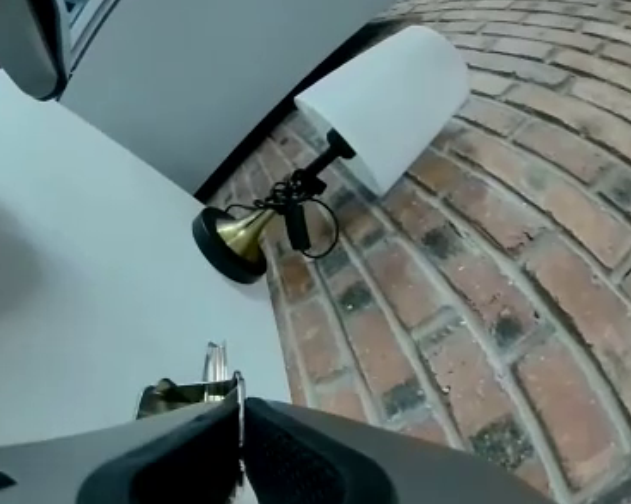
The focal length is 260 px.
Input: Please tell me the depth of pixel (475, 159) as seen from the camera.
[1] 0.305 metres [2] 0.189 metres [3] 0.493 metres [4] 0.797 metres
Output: [1] 0.305 metres
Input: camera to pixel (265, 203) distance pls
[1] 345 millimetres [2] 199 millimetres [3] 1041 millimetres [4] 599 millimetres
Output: [1] 345 millimetres
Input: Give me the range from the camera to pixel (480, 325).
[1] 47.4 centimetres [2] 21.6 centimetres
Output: [2] 21.6 centimetres
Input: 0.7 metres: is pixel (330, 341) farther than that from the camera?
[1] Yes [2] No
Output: [2] No
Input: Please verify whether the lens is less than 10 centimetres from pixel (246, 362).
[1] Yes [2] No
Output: [2] No
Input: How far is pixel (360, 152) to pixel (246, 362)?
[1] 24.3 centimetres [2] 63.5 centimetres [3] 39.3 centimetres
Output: [1] 24.3 centimetres
